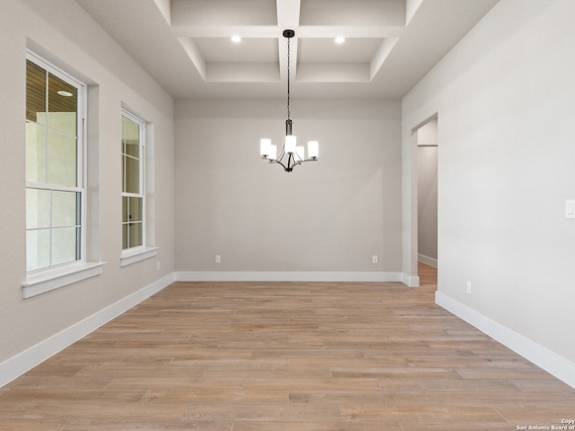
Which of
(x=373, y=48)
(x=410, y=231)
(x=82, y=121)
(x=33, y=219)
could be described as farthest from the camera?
(x=410, y=231)

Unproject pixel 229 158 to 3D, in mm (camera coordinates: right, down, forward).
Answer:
(-921, -903, 5855)

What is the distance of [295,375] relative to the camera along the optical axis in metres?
2.46

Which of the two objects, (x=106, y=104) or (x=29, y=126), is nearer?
(x=29, y=126)

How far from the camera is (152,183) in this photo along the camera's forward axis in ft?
16.4

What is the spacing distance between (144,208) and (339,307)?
9.49 ft

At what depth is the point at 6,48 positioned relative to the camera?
2.32 meters

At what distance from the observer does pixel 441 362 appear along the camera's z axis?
2695 millimetres

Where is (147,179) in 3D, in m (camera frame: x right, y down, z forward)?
(-1.92, -0.50, 5.00)

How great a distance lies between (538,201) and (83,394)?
3.29 metres

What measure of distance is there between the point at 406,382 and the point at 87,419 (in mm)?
1881

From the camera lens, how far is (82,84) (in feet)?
11.1

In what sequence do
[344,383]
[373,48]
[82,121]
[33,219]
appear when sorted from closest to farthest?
[344,383]
[33,219]
[82,121]
[373,48]

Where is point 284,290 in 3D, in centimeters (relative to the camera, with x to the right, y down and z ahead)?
(-4, 106, 519)

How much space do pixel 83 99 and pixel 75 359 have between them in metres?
2.31

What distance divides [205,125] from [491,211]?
425cm

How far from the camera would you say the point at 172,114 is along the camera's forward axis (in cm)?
573

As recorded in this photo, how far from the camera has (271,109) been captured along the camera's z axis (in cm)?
583

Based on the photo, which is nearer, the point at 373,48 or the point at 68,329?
the point at 68,329

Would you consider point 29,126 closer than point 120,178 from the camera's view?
Yes

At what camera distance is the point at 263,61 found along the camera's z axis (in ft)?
16.4

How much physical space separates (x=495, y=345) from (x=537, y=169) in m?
1.46

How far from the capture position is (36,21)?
261cm
